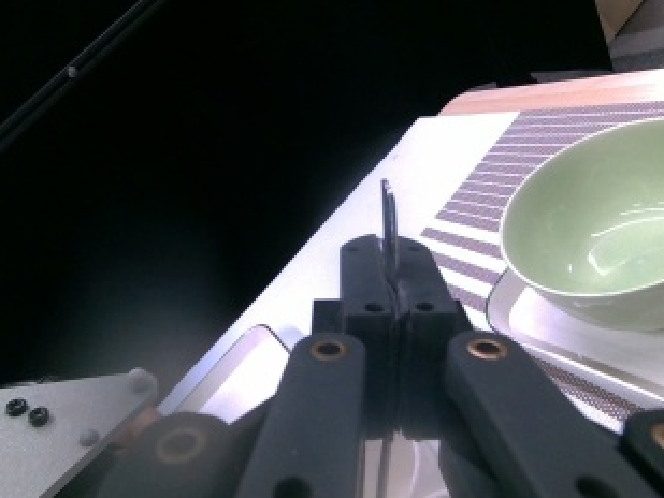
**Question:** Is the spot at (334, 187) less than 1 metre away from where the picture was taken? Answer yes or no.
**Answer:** No

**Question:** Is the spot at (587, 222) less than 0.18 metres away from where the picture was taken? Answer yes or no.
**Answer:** No

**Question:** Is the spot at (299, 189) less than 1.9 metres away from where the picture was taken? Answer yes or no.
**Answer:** Yes

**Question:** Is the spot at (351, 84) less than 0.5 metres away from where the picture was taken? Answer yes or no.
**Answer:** No

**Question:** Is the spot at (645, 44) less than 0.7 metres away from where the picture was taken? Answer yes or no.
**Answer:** No

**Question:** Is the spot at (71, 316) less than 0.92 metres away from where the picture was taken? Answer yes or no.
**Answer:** No

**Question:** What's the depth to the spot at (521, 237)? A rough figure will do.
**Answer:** 0.3 metres

